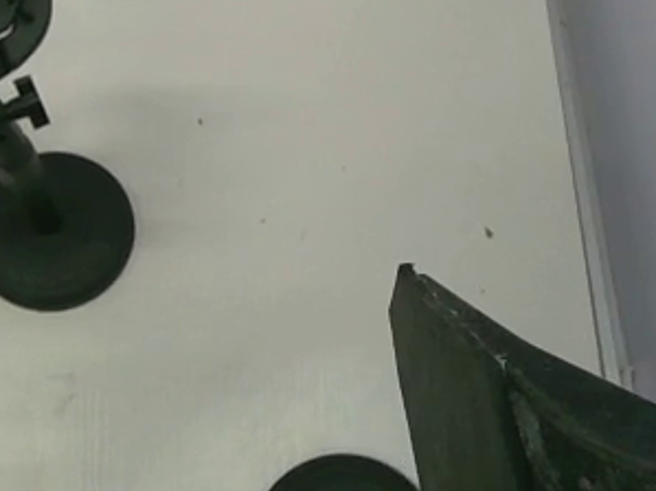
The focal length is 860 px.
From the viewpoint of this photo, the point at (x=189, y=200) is 59.0 cm away.
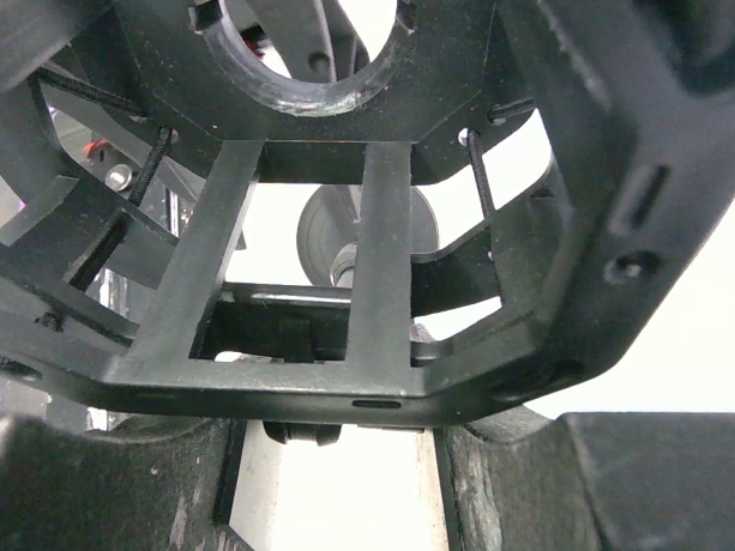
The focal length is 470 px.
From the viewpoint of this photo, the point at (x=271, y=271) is 41.1 cm away.
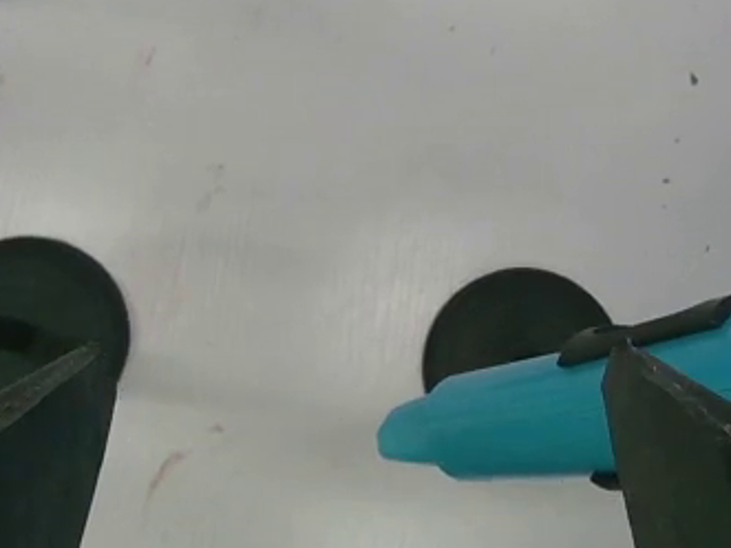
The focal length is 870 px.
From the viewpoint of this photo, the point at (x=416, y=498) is 48.7 cm away.
